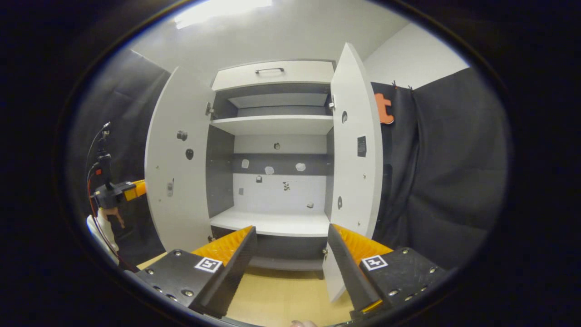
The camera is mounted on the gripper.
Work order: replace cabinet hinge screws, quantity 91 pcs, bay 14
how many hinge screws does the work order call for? It calls for 91 pcs of hinge screws.
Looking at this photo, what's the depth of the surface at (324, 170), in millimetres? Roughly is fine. 738
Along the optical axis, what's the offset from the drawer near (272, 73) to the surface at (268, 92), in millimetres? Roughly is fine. 94
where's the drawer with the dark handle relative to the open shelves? The drawer is above the open shelves.
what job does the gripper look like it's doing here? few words opening or closing cabinet doors
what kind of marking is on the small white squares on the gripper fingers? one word fiducial
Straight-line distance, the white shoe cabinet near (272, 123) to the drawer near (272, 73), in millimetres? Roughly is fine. 238
